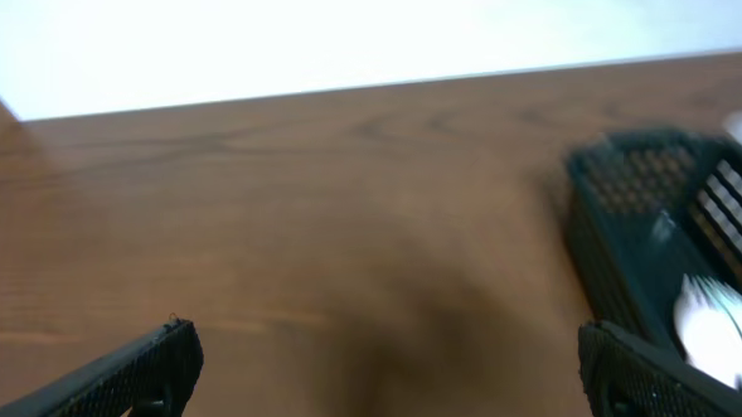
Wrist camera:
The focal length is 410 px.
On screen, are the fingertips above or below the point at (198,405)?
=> above
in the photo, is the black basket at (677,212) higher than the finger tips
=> yes
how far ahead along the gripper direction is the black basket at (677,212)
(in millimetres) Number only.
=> 237
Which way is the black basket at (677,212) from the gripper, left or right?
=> right
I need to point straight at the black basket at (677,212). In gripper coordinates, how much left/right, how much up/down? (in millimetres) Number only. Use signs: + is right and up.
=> 250, -91
